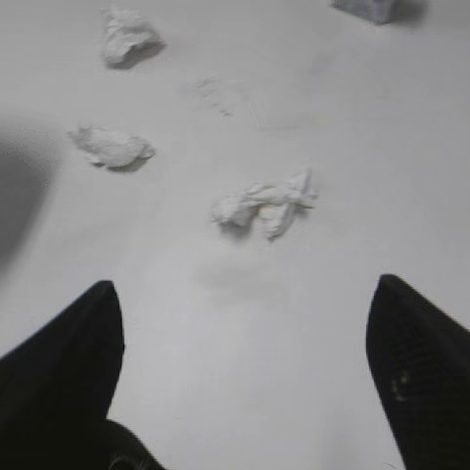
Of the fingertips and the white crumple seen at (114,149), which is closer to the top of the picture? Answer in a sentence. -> The white crumple seen at (114,149) is nearer the top of the picture than the fingertips.
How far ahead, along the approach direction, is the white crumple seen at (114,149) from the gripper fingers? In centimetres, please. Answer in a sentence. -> The along-axis distance from the fingertips to the white crumple seen at (114,149) works out to 28.9 cm.
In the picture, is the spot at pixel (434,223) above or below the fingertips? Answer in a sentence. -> The spot at pixel (434,223) appears above the fingertips in the picture.
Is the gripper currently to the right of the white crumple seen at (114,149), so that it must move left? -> yes
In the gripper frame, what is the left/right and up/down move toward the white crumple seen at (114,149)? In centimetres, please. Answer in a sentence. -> The sideways and vertical offset from the gripper's axis to the white crumple seen at (114,149) is 10.5 cm left and 4.0 cm down.
